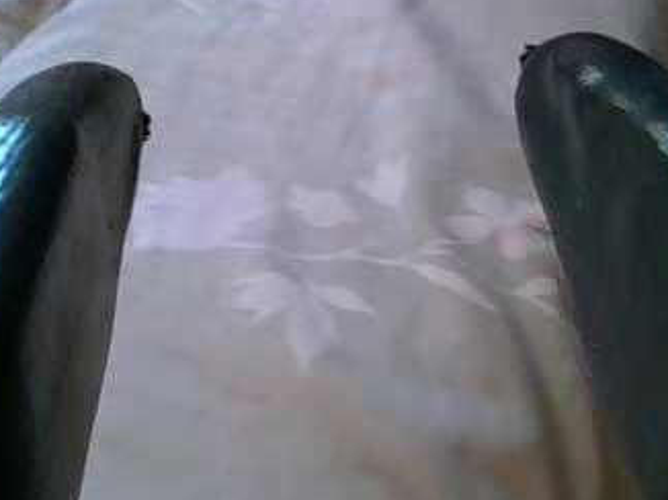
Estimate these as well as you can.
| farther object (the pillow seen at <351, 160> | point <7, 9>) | Point <7, 9>. |
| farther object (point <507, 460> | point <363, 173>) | Point <363, 173>. |
